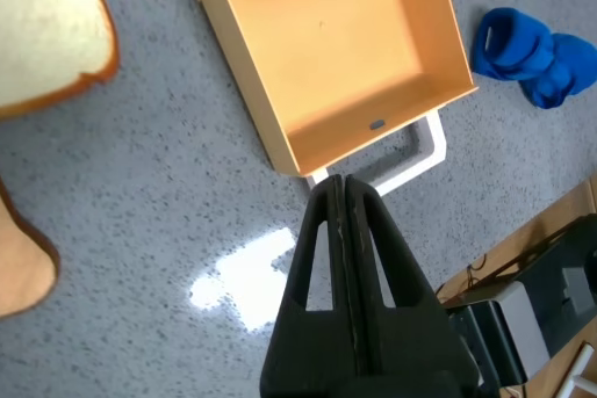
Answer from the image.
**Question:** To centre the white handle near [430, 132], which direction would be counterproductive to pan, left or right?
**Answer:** left

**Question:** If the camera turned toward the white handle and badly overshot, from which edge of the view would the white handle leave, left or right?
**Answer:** left

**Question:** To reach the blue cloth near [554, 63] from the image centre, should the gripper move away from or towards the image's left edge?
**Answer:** away from

